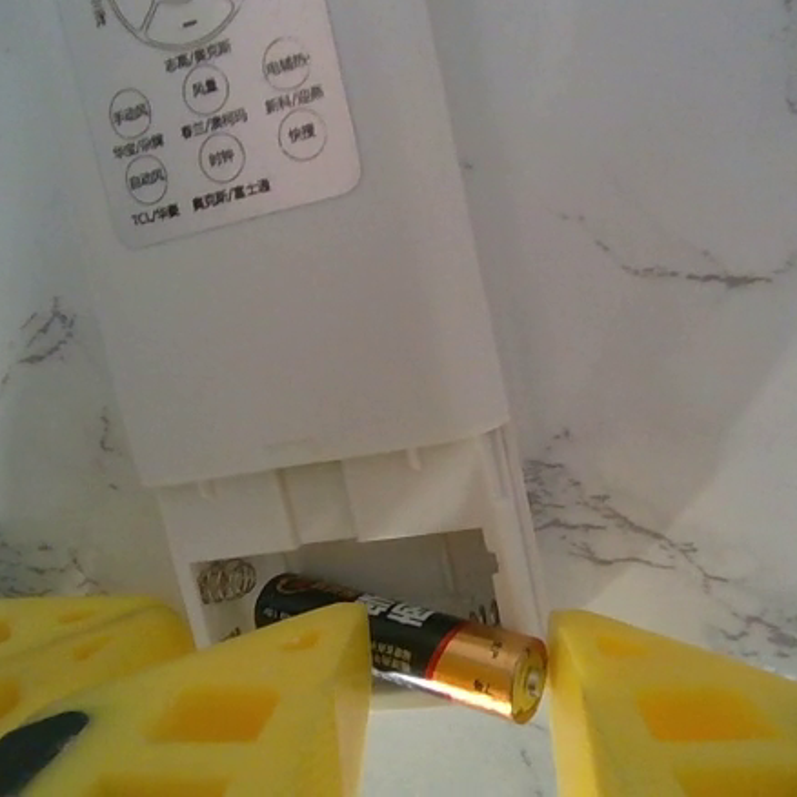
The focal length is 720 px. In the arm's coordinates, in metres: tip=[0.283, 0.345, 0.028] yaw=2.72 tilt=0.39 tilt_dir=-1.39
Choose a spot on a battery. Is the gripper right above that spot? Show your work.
Battery: pixel (477, 665)
Spot straight below the gripper: (459, 642)
Gap right in the picture ~ 0.003 m
Gap up in the picture ~ -0.001 m
Picture right, in the arm's axes = (cos(yaw), sin(yaw)) = (cos(2.72), sin(2.72)) = (-0.912, 0.409)
Picture up, in the arm's axes = (-sin(yaw), cos(yaw)) = (-0.409, -0.912)
Move = gap right * picture right + gap up * picture up = 0.003 * (-0.912, 0.409) + (-0.001) * (-0.409, -0.912) = (-0.002, 0.002) m
New position = tip + move = (0.283, 0.345) + (-0.002, 0.002) = (0.281, 0.347) m
Distance to move = sqrt((-0.002)**2 + 0.002**2) = 0.003 m
Lined up (within 0.02 m)? 0.003 < 0.02, so yes
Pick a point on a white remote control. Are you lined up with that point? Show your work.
White remote control: pixel (193, 22)
Spot straight below the gripper: (459, 642)
Gap right in the picture ~ -0.033 m
Gap up in the picture ~ 0.078 m
Picture right, in the arm's axes = (cos(yaw), sin(yaw)) = (cos(2.72), sin(2.72)) = (-0.912, 0.409)
Picture up, in the arm's axes = (-sin(yaw), cos(yaw)) = (-0.409, -0.912)
Move = gap right * picture right + gap up * picture up = -0.033 * (-0.912, 0.409) + 0.078 * (-0.409, -0.912) = (-0.002, -0.085) m
New position = tip + move = (0.283, 0.345) + (-0.002, -0.085) = (0.281, 0.260) m
Distance to move = sqrt((-0.002)**2 + (-0.085)**2) = 0.085 m
Lined up (within 0.02 m)? 0.085 >= 0.02, so no
